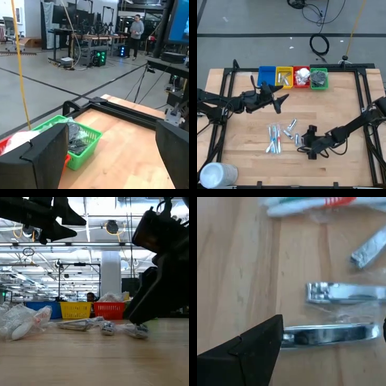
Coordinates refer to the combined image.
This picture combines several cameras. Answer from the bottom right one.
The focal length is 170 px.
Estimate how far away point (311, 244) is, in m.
0.15
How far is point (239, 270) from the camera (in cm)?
13.8
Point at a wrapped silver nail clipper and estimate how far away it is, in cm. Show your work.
Position in the image: (327, 334)
Opposite edges: (329, 324), (331, 344)
Apparent size = √((331 − 329)² + (344 − 324)²) = 20 px
True size ≈ 1.3 cm
Depth = focal length × true size ÷ apparent size = 170 × 1.3 ÷ 20 = 11.1 cm
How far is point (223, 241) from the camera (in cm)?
15.0
